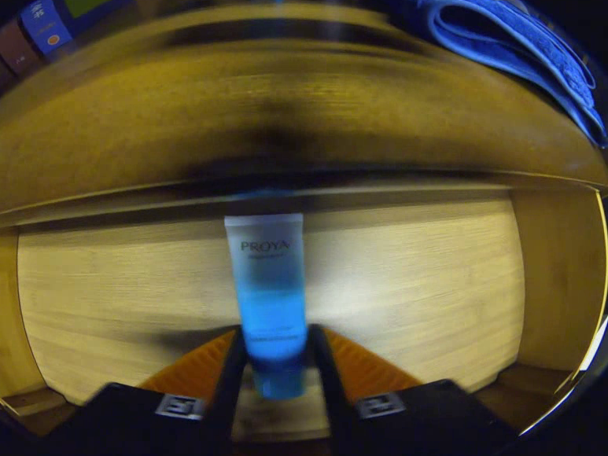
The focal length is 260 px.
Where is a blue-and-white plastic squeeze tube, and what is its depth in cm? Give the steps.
Position in the image: (267, 284)
Endpoints: (239, 309), (305, 306)
Size in the image = sqrt((305 - 239)^2 + (309 - 306)^2) = 66 px
Physical size: about 3.3 cm
Distance = focal length * physical size / size in the image = 260 * 3.3 / 66 = 13.0 cm
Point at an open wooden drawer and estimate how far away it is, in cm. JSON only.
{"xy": [127, 292], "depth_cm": 15.0}
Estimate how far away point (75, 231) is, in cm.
15.7
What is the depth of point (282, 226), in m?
0.115
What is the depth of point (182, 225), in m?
0.156
